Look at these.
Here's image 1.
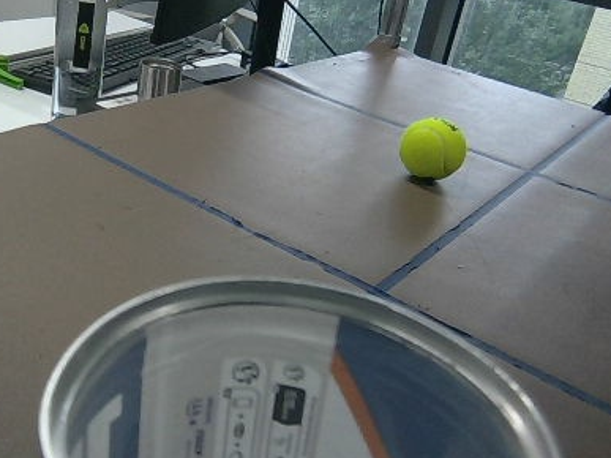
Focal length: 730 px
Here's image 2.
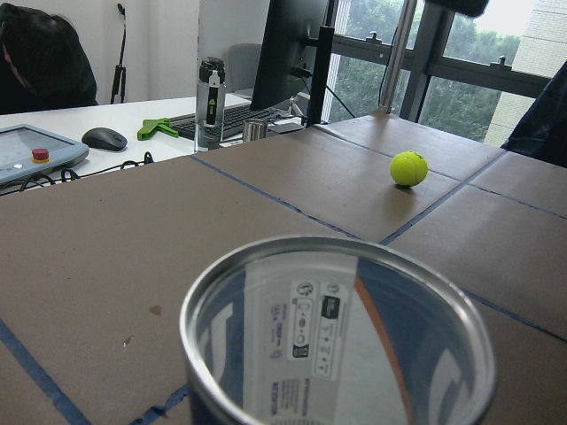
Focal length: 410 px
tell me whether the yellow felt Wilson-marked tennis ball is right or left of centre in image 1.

right

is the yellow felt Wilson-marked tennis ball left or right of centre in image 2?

right

